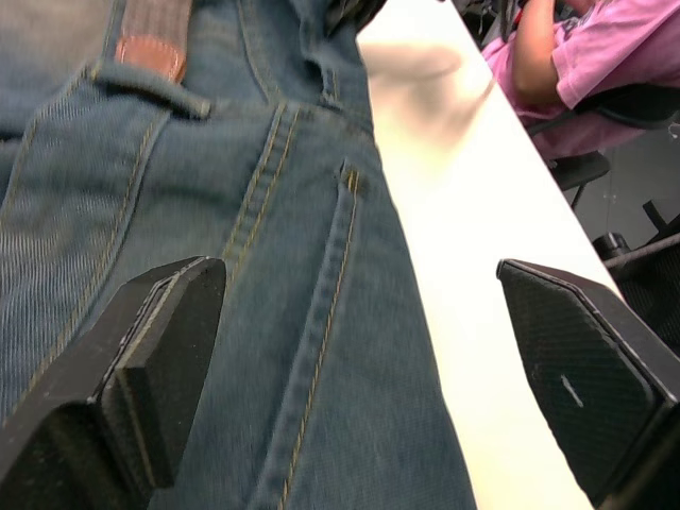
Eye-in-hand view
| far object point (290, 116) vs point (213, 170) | point (290, 116) |
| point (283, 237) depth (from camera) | 154 millimetres |
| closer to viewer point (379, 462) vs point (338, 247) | point (379, 462) |
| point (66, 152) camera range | 130 millimetres |
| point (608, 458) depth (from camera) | 64 millimetres |
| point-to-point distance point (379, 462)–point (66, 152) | 134 millimetres |
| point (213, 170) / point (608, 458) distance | 140 millimetres |
